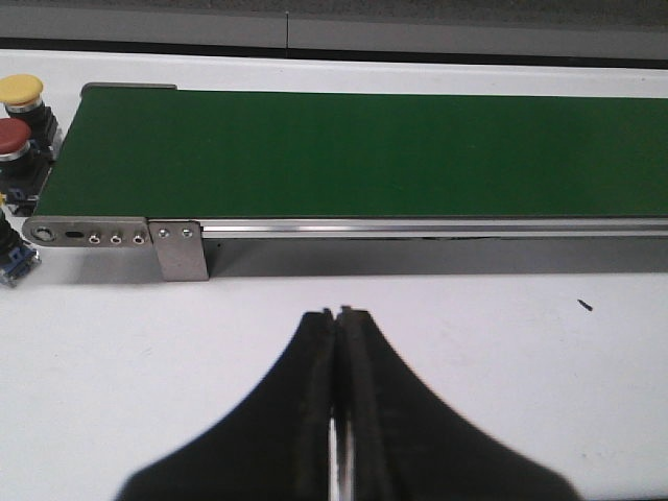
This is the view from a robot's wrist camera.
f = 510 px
Would you say the point at x=85, y=153 or the point at x=327, y=481 is farther from the camera?
(A) the point at x=327, y=481
(B) the point at x=85, y=153
(B) the point at x=85, y=153
which one closer to camera, the point at x=366, y=415 or the point at x=359, y=196?
(A) the point at x=359, y=196
(B) the point at x=366, y=415
(B) the point at x=366, y=415
does the camera sit more than 700 mm from the point at x=10, y=95
(A) No
(B) Yes
(A) No
Depth to the point at x=303, y=292, please.
(A) 664 mm
(B) 401 mm
(B) 401 mm
Can you measure the point at x=289, y=318 to the point at x=303, y=292?
(A) 15 mm
(B) 42 mm
(C) 71 mm
(D) 25 mm
(D) 25 mm
